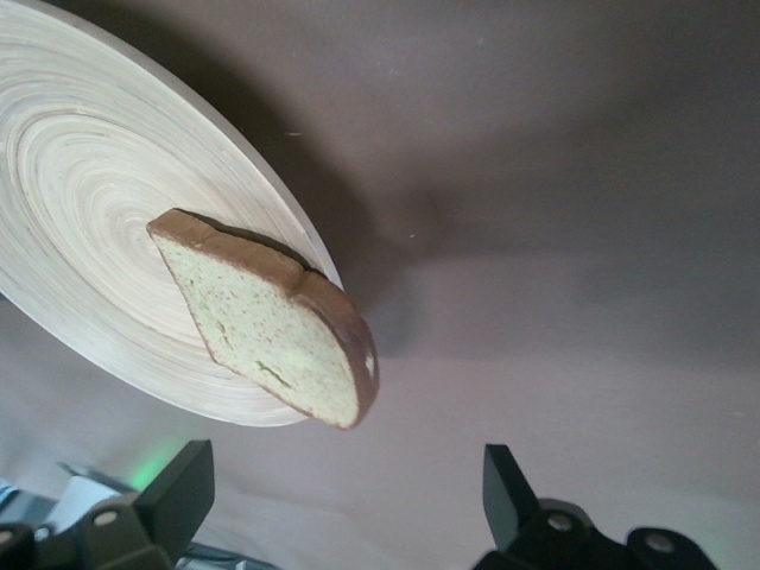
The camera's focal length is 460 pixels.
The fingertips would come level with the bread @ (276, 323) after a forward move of 7.4 cm.
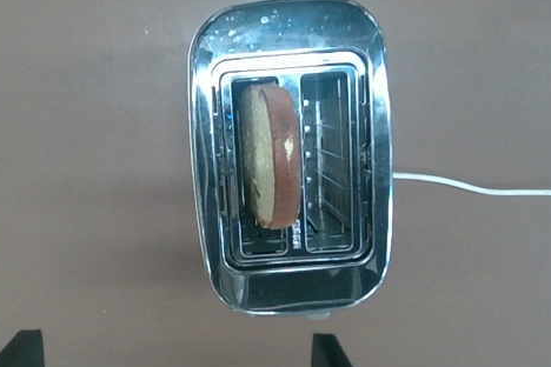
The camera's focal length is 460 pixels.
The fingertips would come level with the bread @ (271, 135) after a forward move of 14.9 cm.
